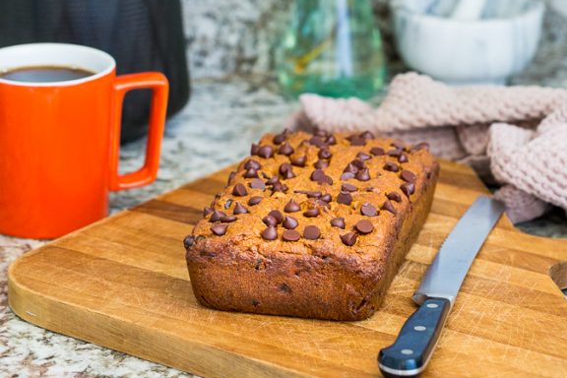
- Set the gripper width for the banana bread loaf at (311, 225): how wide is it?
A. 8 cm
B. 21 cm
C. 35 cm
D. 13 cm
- D.
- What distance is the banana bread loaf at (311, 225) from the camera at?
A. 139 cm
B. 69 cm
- A.
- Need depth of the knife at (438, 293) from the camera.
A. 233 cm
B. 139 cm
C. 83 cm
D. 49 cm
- B.
